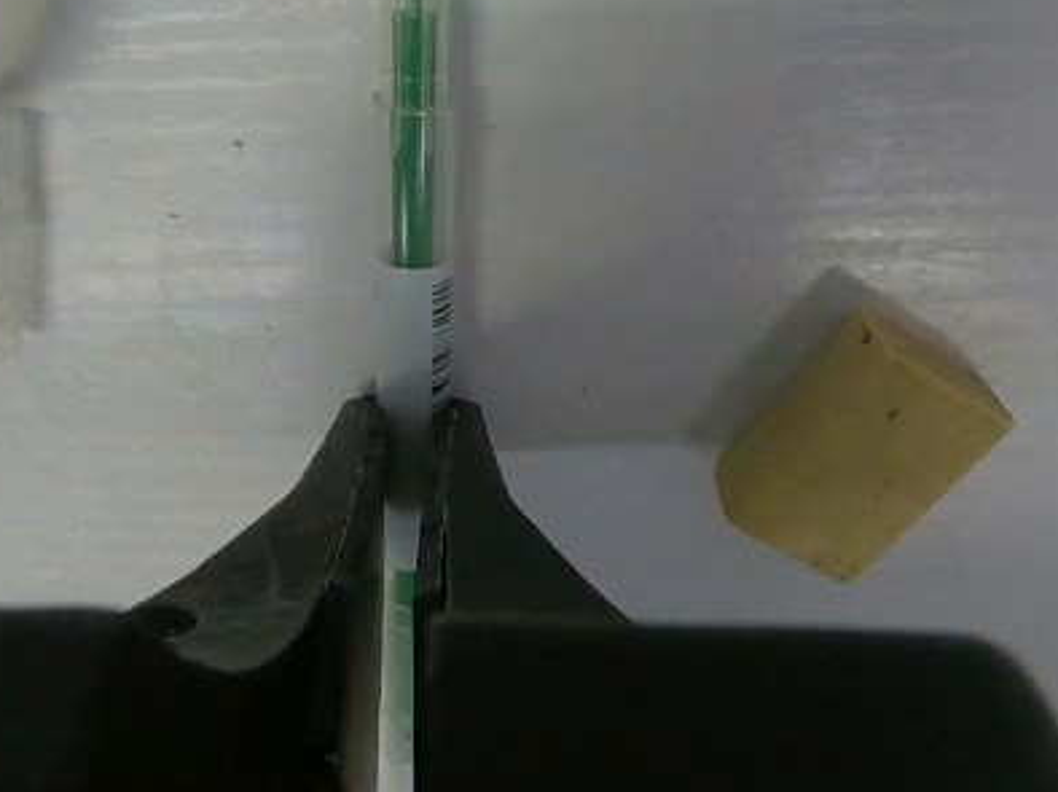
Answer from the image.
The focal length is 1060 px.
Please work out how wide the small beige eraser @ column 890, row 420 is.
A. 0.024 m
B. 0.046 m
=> A
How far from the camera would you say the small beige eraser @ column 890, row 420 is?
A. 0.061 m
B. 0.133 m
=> B
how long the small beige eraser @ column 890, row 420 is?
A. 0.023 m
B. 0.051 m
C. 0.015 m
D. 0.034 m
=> D
